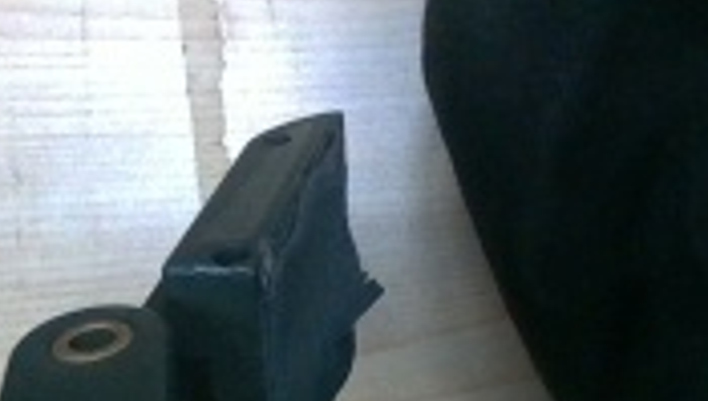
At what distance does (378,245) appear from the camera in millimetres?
186

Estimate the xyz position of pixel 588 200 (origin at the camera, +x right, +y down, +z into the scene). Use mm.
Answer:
(44, 0, 159)

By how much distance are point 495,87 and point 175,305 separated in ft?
0.328

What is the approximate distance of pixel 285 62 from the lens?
0.198 meters

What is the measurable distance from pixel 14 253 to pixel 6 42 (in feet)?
0.155

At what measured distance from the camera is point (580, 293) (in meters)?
0.160

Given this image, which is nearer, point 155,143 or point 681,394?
point 681,394

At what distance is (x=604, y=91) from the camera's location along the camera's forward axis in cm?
15.9

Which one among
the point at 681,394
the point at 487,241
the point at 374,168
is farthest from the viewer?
the point at 374,168

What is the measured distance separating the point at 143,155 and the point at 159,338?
0.125m

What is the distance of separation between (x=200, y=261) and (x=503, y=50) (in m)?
0.101

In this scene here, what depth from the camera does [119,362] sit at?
72mm

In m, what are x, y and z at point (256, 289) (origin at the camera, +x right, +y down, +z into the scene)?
(-0.008, 0.007, 0.076)

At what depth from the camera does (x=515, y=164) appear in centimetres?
16.2

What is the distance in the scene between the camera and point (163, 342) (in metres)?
0.074

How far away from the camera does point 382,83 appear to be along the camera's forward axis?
0.641 feet

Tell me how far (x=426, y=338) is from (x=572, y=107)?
0.185 feet

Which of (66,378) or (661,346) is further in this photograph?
(661,346)

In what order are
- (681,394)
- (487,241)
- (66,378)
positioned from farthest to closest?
(487,241), (681,394), (66,378)

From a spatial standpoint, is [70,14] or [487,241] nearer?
[487,241]

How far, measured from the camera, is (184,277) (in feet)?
0.251

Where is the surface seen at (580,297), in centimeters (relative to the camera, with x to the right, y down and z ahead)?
(4.2, 1.8, 16.0)

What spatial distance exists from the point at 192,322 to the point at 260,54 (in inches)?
5.05
